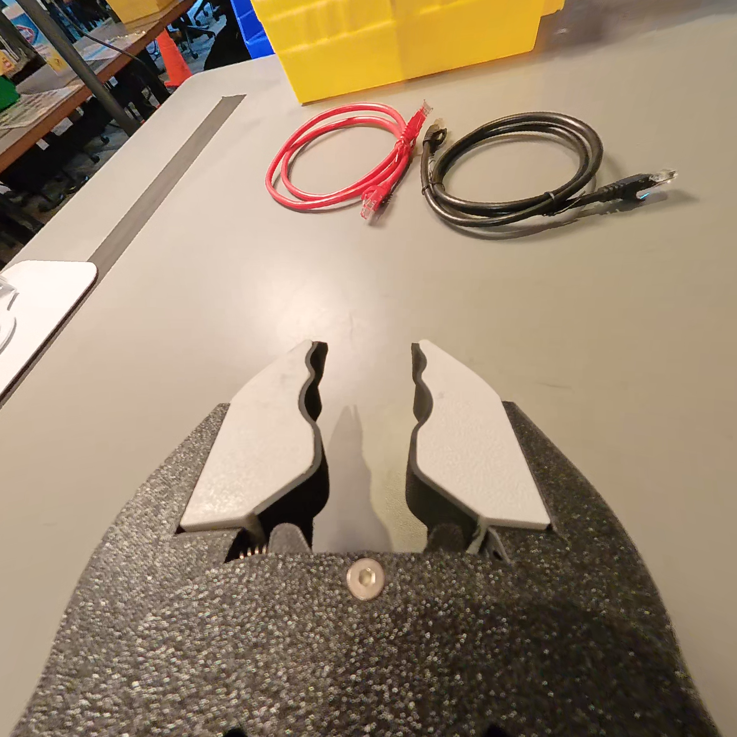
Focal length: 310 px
> So how far away from us is the orange cone at pixel [173, 59] in this picture?
A. 4555 mm
B. 1404 mm
C. 2079 mm
D. 3077 mm
D. 3077 mm
> how far apart the dark strip at pixel [159, 187] and the yellow bin at pixel [399, 44]
A. 96 mm
B. 173 mm
C. 314 mm
C. 314 mm
> Taking the yellow bin at pixel [399, 44] as the closer one, how much farther is the dark strip at pixel [159, 187]?
A. 31 mm
B. 60 mm
B. 60 mm
> Say how far the spot at pixel [461, 690] is from the orange cone at pixel [173, 59].
A. 4768 mm
B. 1556 mm
C. 2260 mm
D. 3283 mm
A. 4768 mm
